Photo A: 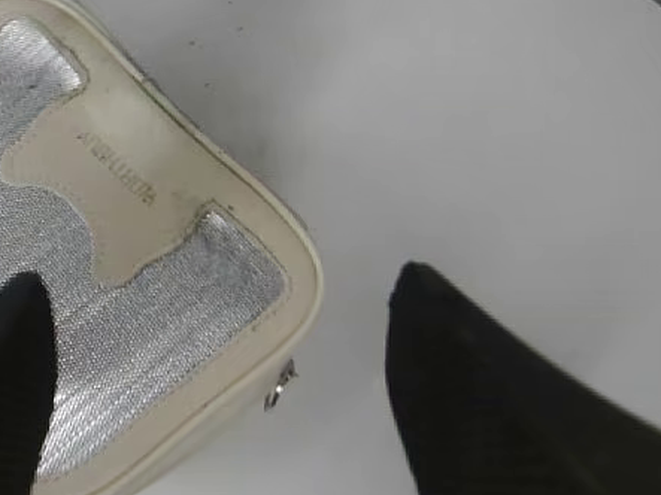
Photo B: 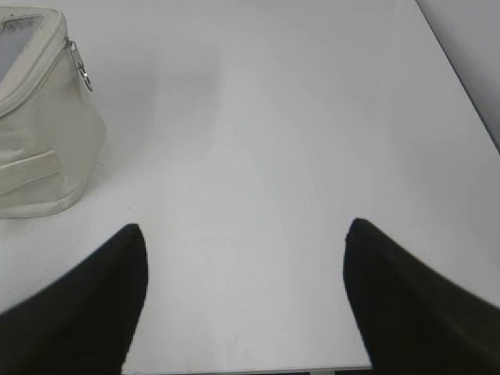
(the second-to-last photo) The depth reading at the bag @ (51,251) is 9.9 inches.
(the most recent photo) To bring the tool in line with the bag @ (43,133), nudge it left.
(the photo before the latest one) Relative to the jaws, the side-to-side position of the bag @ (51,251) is 2.3 inches to the left.
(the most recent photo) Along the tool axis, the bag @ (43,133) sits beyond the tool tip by 7.3 inches.
